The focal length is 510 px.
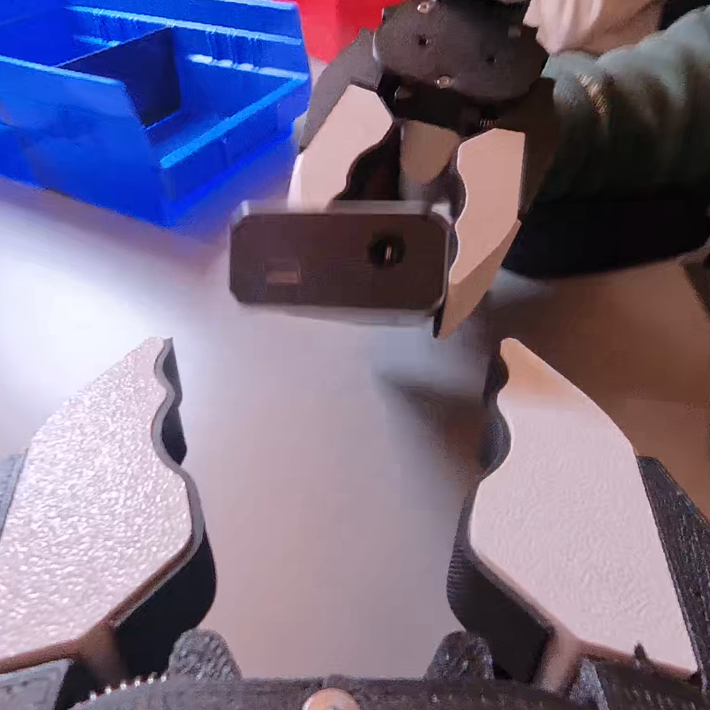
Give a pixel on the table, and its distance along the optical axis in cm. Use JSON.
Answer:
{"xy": [56, 357], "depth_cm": 28.2}

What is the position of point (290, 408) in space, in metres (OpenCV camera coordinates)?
(-0.035, 0.028, 0.263)

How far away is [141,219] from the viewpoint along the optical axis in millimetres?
384

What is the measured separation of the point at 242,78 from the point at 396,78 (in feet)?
1.063

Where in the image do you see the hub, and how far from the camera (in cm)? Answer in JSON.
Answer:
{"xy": [338, 255], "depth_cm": 11.7}

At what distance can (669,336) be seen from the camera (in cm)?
31.5

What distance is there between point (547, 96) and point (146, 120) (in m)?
0.413

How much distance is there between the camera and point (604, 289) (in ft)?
1.134

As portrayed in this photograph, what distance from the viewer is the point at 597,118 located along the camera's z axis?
330 millimetres

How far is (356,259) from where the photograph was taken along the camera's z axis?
0.117 metres

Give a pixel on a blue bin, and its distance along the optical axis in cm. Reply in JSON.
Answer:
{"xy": [82, 81], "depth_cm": 30.8}

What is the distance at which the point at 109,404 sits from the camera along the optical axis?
0.097 meters

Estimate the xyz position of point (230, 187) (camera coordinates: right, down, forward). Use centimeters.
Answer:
(-10.6, -13.9, 42.7)

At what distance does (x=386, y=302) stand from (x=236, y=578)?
0.467ft

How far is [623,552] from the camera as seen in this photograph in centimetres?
7.2

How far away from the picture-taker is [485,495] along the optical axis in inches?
3.16

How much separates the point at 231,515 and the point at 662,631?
18.6cm
